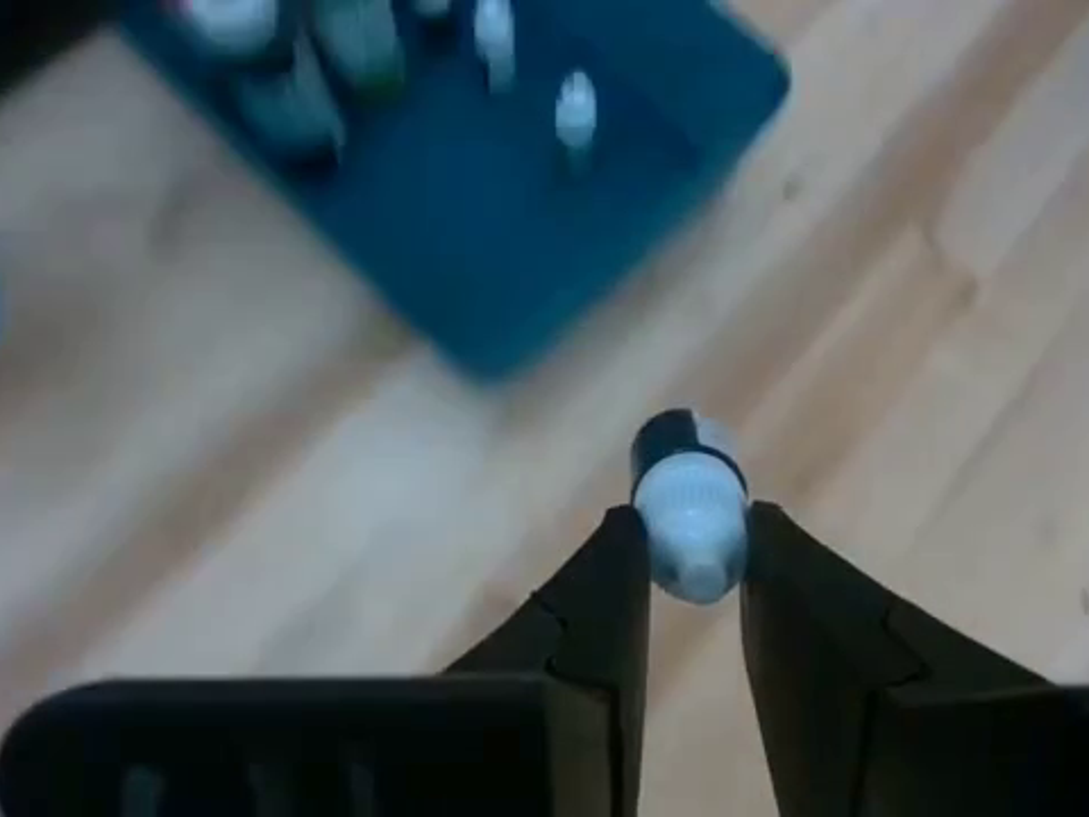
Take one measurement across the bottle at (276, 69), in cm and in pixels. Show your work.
True span ~ 3.6 cm
Endpoints: (231, 98), (311, 49)
Span in the image = sqrt((311 - 231)**2 + (98 - 49)**2) = 94 px
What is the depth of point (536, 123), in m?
0.352
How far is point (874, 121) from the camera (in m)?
0.376
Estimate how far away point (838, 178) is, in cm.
36.5
